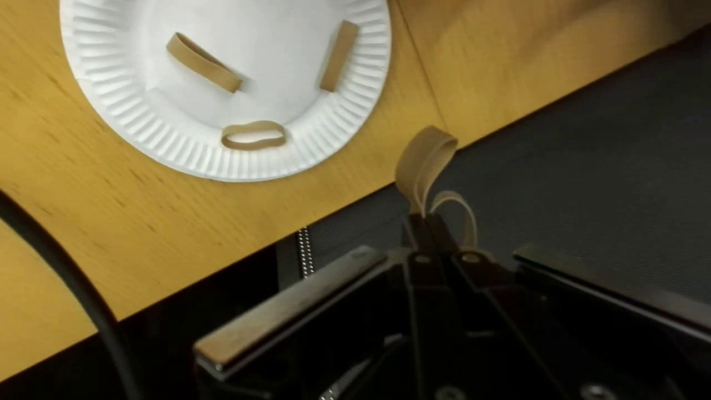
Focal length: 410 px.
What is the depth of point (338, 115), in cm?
34.9
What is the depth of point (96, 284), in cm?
43.8
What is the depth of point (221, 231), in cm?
42.4
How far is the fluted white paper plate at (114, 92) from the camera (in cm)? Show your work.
Real size: about 22.2 cm
Opposite edges: (83, 91), (381, 91)
Size in pixels = 381 - 83 = 298 px
Depth = focal length * real size / size in pixels = 410 * 22.2 / 298 = 30.5 cm
